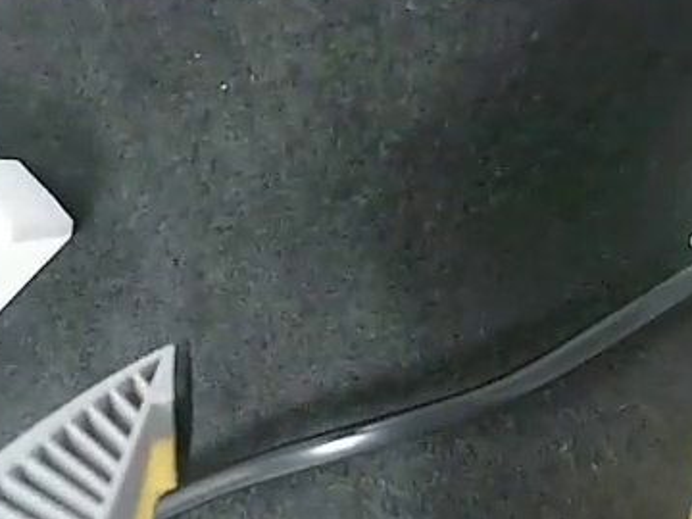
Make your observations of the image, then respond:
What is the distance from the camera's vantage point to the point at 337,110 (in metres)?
0.168

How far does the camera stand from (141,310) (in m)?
0.178

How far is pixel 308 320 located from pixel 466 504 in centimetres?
4.7

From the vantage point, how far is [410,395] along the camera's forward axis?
0.173 m

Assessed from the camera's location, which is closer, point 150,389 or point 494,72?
point 150,389

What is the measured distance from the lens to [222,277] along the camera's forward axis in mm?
175

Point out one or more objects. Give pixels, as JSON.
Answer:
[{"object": "black cable", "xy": [400, 421]}]

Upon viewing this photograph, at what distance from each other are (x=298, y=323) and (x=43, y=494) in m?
0.082

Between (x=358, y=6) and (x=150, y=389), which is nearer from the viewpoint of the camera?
(x=150, y=389)

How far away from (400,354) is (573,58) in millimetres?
63

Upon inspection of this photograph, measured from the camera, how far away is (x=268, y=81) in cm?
16.9

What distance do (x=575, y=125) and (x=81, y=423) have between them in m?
0.103

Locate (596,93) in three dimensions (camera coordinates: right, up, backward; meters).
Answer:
(0.045, 0.030, -0.163)

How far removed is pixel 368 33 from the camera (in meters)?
0.166

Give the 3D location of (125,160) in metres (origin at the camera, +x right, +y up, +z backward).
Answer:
(-0.045, 0.020, -0.174)

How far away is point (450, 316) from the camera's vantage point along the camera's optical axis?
170mm

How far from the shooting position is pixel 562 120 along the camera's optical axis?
16.4cm
